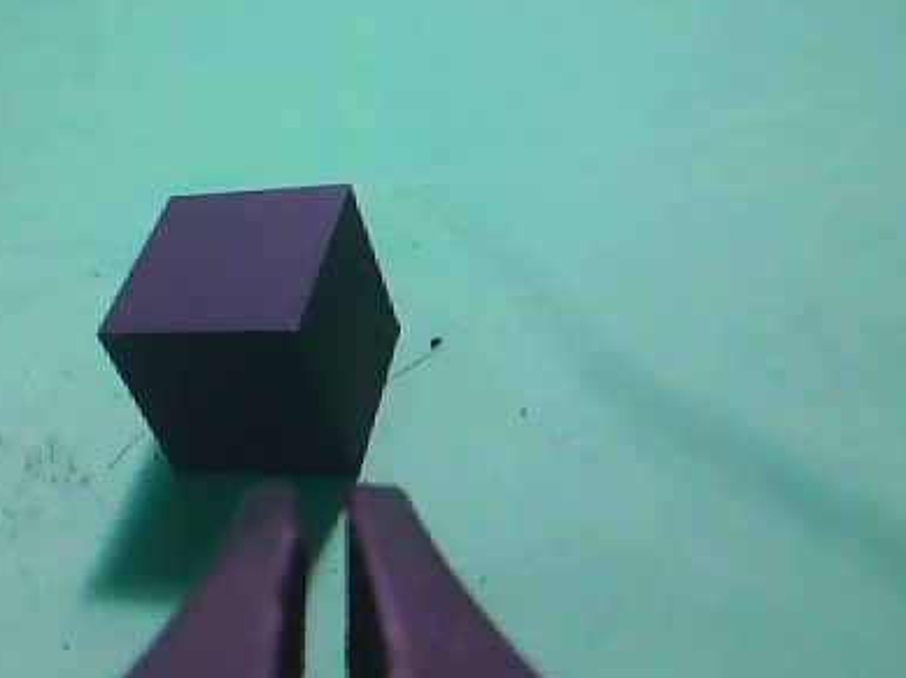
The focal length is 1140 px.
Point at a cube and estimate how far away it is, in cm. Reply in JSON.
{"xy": [250, 334], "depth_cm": 27.4}
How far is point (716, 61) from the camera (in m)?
0.399
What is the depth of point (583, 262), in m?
0.340
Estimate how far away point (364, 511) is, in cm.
10.8
